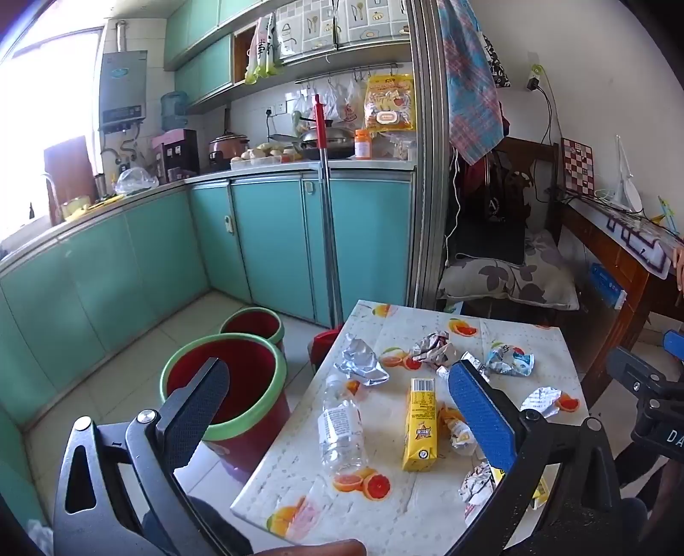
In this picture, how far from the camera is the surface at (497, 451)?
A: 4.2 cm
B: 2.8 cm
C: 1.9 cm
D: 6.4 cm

D

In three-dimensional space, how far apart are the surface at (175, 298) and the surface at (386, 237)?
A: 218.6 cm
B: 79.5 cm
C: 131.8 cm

C

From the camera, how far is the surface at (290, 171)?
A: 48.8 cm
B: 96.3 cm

B

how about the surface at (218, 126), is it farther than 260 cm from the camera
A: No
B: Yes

A

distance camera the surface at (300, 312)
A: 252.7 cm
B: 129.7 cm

B

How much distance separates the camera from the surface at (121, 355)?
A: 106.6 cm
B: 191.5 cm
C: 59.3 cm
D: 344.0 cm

A

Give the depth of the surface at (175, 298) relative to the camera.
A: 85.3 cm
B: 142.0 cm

B

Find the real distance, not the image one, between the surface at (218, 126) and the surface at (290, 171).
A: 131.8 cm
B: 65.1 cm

A

